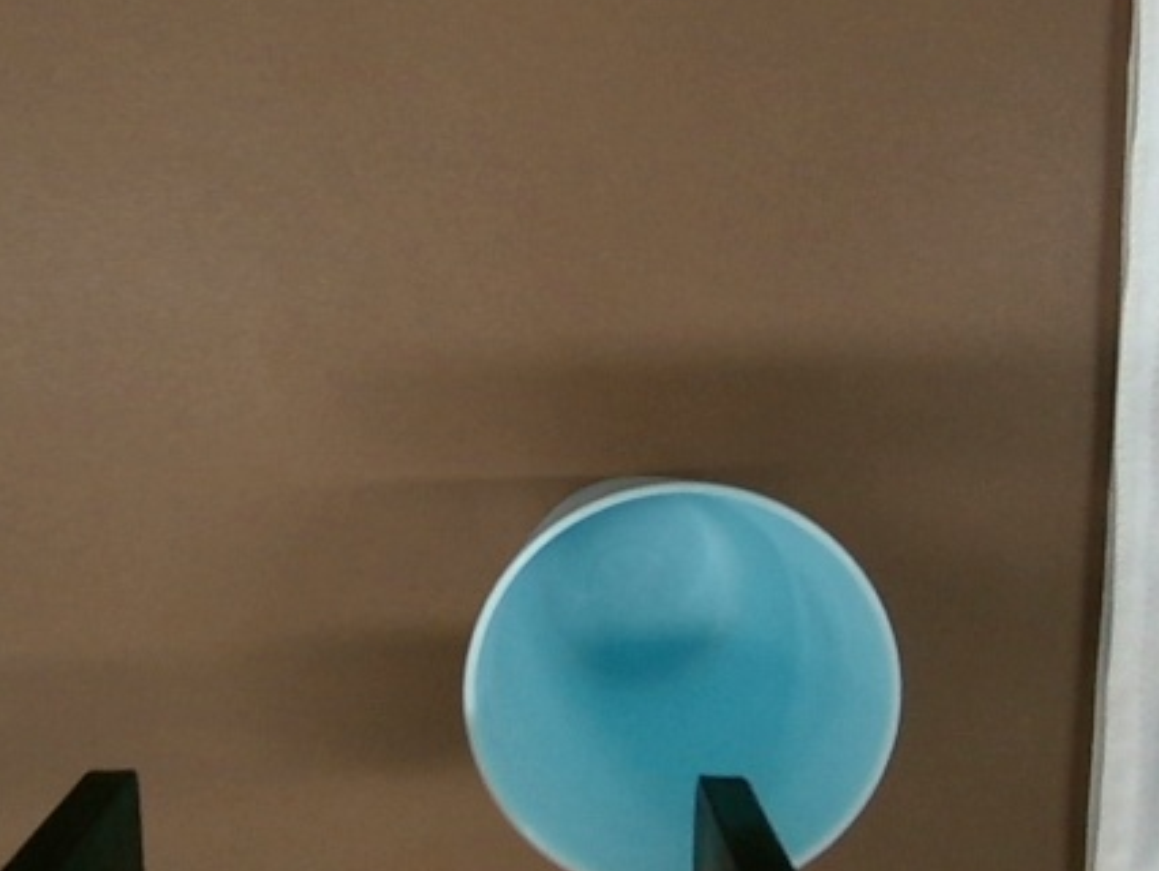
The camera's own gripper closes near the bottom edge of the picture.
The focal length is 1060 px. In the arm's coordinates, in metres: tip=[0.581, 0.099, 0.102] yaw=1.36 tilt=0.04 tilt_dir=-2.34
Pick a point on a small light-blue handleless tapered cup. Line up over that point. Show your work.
Small light-blue handleless tapered cup: at (678, 684)
Where the gripper would land: (457, 664)
Error right in the picture ~ 0.055 m
Error up in the picture ~ -0.005 m
Picture right, in the arm's axes = (cos(yaw), sin(yaw)) = (cos(1.36), sin(1.36)) = (0.209, 0.978)
Picture up, in the arm's axes = (-sin(yaw), cos(yaw)) = (-0.978, 0.209)
Move = error right * picture right + error up * picture up = 0.055 * (0.209, 0.978) + (-0.005) * (-0.978, 0.209) = (0.016, 0.053) m
New position = tip + move = (0.581, 0.099) + (0.016, 0.053) = (0.597, 0.152) m
Length of the move = sqrt(0.016**2 + 0.053**2) = 0.055 m
Lined up to begin with (within 0.02 m)? 0.055 >= 0.02, so no
